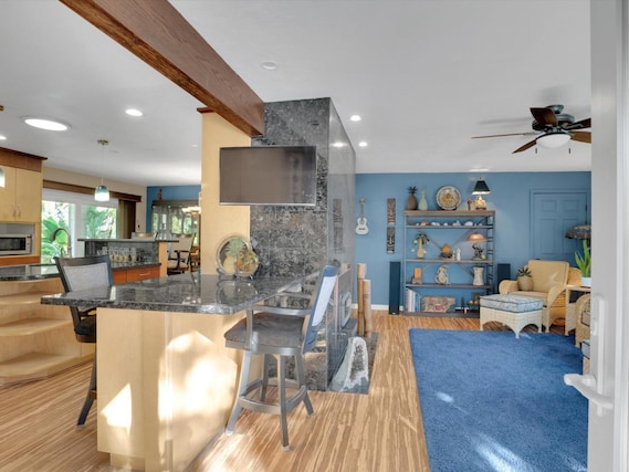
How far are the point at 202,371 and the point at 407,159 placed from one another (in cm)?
413

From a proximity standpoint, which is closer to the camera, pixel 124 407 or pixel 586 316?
pixel 124 407

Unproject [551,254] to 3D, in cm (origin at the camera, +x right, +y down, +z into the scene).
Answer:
(394, 31, 581)

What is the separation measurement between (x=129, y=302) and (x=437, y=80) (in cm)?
240

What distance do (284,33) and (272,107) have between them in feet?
3.46

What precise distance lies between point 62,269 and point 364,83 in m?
2.37

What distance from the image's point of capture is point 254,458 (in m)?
1.99

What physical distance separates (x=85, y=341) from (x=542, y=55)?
335 cm

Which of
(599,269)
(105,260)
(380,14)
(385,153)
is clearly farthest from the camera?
(385,153)

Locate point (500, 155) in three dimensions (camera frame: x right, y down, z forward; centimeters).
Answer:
(251, -109, 475)

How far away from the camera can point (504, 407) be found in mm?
2562

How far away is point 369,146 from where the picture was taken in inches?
174

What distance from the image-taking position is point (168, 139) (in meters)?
4.34

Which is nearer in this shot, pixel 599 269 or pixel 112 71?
pixel 599 269

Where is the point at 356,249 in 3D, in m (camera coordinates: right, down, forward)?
(0.75, 0.23, 6.31)

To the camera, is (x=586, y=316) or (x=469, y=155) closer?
(x=586, y=316)

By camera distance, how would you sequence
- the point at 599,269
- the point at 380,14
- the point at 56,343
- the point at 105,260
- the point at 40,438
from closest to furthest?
the point at 599,269
the point at 380,14
the point at 40,438
the point at 105,260
the point at 56,343

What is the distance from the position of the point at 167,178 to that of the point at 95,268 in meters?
5.06

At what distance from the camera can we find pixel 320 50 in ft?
7.16

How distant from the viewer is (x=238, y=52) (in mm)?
2227

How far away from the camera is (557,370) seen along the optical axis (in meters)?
3.26

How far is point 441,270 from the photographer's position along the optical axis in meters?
5.93

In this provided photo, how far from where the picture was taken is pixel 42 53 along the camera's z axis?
2.35 metres
